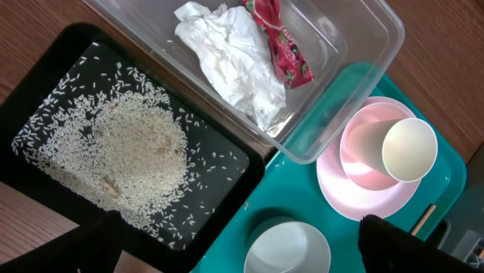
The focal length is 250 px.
Prompt: Should the end effector go left or right so it's aligned with the red snack wrapper? Tell me briefly.
Response: Right, no doubt.

Prompt: After a 7 centimetres push forward along its pointing axis, is the end effector still shy of the cup at x=379, y=145? Yes or no?
Response: yes

Prompt: The cup at x=379, y=145 sits on which side of the fingers, left or right? Tell me briefly.
Response: Right, judging by the image.

Prompt: Which way is the white bowl at x=290, y=247 from the gripper, left or right? Tell me briefly.
Response: Right.

